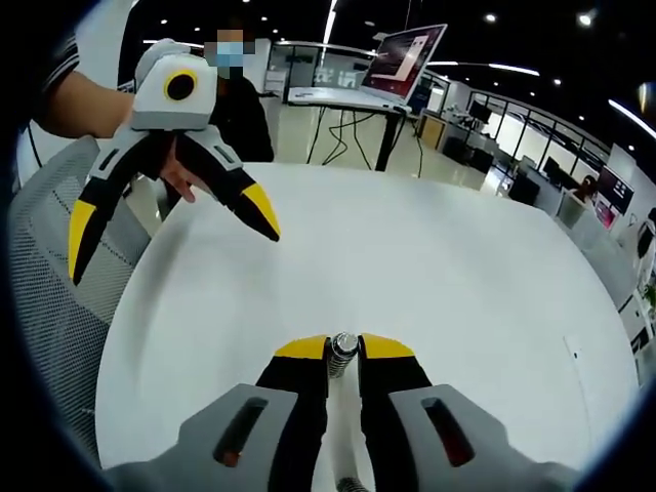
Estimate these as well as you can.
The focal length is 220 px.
Relative to the camera, the spot at [265, 64] sits at a depth of 347 cm.
Seen from the camera, the spot at [259, 319] lies at a depth of 17 cm.
The nearer to the camera, of the spot at [260, 178] and the spot at [422, 141], is the spot at [260, 178].
From the viewpoint of this photo, the spot at [269, 82] is 386 cm away.
Relative to the camera, the spot at [196, 204] sits at a depth of 28 cm.
In this image, the depth of the spot at [373, 214] is roughly 32 cm.
